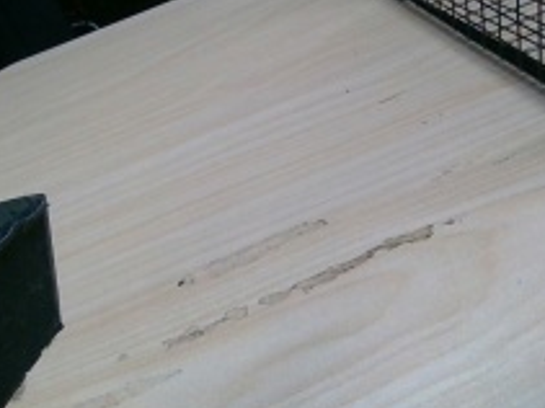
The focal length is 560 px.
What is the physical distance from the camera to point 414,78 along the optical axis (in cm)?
25.7

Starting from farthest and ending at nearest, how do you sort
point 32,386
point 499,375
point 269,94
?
point 269,94
point 32,386
point 499,375

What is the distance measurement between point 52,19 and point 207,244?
1444 mm

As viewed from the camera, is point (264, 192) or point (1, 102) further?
point (1, 102)

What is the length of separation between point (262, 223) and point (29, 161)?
168mm

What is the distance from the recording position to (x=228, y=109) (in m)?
0.287

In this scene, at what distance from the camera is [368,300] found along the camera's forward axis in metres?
0.172

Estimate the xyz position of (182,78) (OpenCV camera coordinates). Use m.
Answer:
(-0.054, -0.075, 0.332)

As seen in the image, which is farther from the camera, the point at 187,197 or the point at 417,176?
the point at 187,197

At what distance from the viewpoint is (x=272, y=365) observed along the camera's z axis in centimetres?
16.5

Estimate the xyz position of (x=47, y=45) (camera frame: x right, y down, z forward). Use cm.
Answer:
(-60.0, -42.5, 148.2)

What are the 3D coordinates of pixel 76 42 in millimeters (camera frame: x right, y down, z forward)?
(-156, -129, 441)

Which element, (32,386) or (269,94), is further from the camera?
(269,94)

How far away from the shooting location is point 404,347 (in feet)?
0.514

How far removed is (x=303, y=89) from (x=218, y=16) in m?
0.144

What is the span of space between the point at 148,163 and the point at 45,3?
4.465ft

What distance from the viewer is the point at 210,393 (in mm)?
164

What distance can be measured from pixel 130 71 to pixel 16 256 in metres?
0.308

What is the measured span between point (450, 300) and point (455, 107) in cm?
10.0

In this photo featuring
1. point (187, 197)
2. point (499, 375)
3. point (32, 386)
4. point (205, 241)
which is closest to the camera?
point (499, 375)

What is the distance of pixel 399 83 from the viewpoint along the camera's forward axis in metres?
0.257

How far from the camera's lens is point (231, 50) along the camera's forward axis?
0.340 m

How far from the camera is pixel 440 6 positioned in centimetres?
29.7
